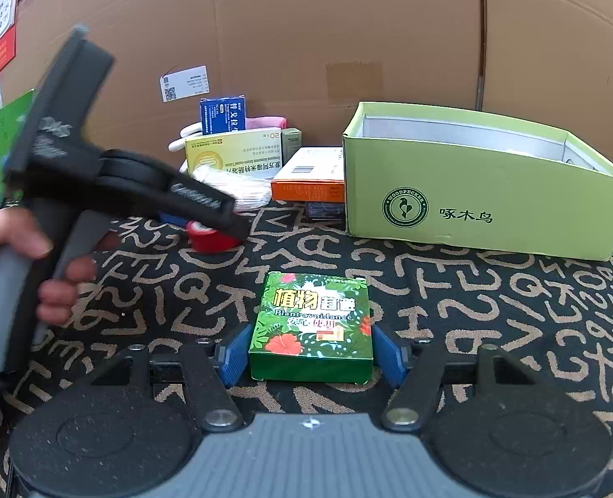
What is the range offset of the spot at pixel (485, 24) behind the spot at pixel (233, 319)?
(1) 1.7 in (2) 2.8 in (3) 4.6 in
(2)
The spot at pixel (369, 7) nearer to the lens than the spot at pixel (285, 391)?
(1) Yes (2) No
(2)
What distance is the spot at pixel (416, 12) from the camera at?
(1) 6.8 in (2) 10.7 in
(2)
What distance separates the spot at pixel (177, 331) from the camera?
(1) 11.1 in (2) 6.9 in
(2)
Find the distance between the spot at pixel (323, 105) and the camera.
(1) 43.8 in (2) 25.0 in (3) 14.3 in (4) 8.2 in
(3)
What's the distance between the spot at pixel (323, 105) and the spot at pixel (369, 7)?
(1) 5.7 in (2) 1.3 in (3) 2.7 in (4) 12.0 in
(1)
